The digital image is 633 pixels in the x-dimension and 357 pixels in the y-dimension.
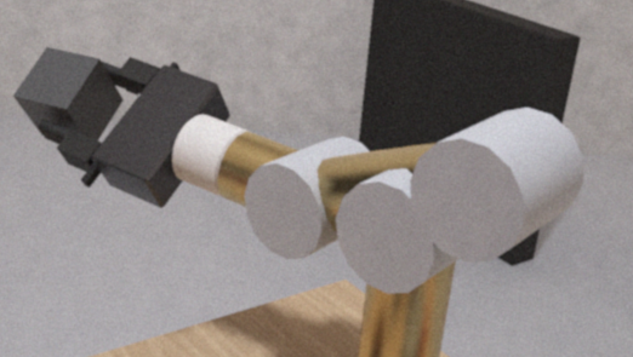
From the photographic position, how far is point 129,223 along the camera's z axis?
2.360 metres

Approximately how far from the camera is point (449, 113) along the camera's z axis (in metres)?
2.393

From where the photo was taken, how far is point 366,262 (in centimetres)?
55.1

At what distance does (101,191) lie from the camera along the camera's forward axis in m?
2.521

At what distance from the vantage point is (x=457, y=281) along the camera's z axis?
221.3 centimetres

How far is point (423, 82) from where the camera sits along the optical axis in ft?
8.053

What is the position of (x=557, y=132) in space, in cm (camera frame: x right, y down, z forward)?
(13.9, -2.7, 51.9)

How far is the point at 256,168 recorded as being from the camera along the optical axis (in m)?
0.653

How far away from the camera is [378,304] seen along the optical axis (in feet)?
1.870

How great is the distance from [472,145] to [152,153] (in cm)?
29.3

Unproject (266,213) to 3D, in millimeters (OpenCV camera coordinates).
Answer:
(-36, 25, 642)

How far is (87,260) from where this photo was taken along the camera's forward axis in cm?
216.5

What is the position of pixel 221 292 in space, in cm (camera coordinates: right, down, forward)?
(-22.3, 26.6, 208.0)
